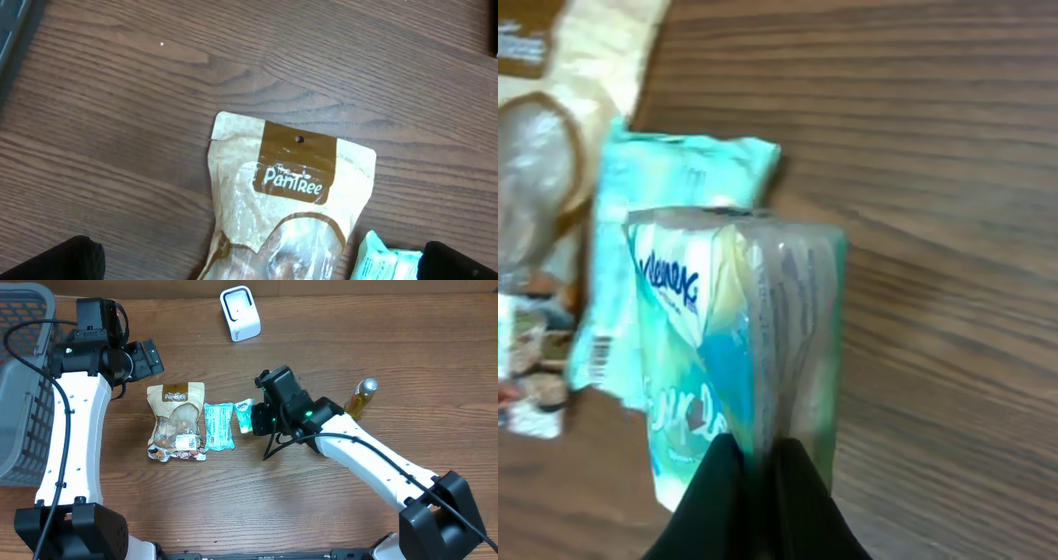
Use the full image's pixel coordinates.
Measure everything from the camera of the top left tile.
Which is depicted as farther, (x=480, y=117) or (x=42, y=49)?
(x=480, y=117)

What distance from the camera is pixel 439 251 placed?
0.085 m

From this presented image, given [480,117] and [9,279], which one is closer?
[9,279]

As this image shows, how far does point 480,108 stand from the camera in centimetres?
32.4

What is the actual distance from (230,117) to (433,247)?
0.225m

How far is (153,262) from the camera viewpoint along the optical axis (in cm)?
29.7

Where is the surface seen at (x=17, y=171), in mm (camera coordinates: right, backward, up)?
(-200, -291, -27)

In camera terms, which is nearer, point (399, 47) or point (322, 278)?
point (322, 278)

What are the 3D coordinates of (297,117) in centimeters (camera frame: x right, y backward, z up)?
(4.5, -31.0, 2.1)

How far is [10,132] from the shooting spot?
0.291 m

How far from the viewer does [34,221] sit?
0.954ft

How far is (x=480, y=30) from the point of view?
1.073ft

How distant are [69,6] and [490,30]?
16.01 inches

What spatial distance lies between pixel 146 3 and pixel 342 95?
0.200 m

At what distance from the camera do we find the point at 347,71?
0.315 metres

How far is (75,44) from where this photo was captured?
11.71 inches

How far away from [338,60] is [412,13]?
0.092m

